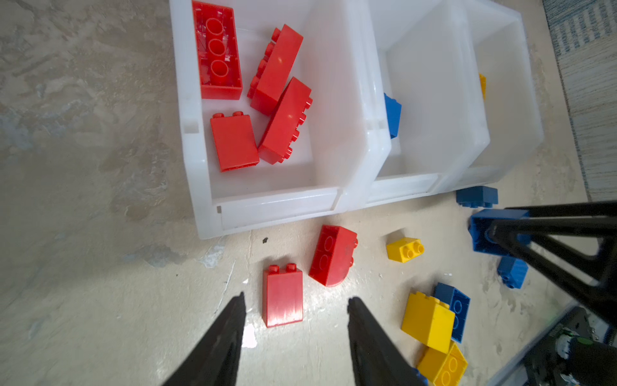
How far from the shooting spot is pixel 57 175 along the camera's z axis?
0.144 metres

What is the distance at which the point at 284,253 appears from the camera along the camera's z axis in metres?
0.196

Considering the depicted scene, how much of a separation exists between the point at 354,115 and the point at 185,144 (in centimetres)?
10.9

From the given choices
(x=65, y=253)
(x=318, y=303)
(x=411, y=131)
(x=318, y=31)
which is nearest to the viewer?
(x=65, y=253)

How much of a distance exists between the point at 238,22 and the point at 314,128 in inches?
4.32

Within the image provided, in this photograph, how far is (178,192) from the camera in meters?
0.170

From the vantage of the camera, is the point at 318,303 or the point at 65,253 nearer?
the point at 65,253

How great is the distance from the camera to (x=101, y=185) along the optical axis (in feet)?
0.499

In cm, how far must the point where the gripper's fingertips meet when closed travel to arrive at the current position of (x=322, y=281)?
9.4

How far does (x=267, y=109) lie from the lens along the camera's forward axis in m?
0.188

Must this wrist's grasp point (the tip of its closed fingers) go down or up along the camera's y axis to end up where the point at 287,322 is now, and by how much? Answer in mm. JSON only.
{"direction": "down", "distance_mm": 52}

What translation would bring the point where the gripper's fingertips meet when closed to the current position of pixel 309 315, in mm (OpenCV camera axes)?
(11, 59, 105)

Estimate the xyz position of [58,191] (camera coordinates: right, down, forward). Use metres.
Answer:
(-0.159, 0.003, 0.143)

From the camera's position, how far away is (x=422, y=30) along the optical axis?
0.710 ft

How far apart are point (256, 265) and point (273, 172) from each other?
0.078 meters

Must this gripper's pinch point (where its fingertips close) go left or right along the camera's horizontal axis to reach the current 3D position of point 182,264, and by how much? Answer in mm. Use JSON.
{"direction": "left", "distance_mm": 88}

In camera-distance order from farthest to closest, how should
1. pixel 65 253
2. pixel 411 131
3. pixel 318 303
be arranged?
pixel 411 131 → pixel 318 303 → pixel 65 253

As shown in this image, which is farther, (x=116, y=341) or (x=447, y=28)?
(x=447, y=28)

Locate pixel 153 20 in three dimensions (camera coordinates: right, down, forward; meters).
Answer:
(-0.117, -0.126, 0.175)

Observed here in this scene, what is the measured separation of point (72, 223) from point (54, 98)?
81 mm

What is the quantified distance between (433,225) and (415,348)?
0.133m

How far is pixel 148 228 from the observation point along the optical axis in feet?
0.524

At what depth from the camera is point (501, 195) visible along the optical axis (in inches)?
13.01

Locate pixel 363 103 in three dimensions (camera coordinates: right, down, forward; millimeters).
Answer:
(44, -53, 147)

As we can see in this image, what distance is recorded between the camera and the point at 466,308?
0.247m

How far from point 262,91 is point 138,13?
11.5cm

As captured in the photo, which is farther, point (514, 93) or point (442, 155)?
point (514, 93)
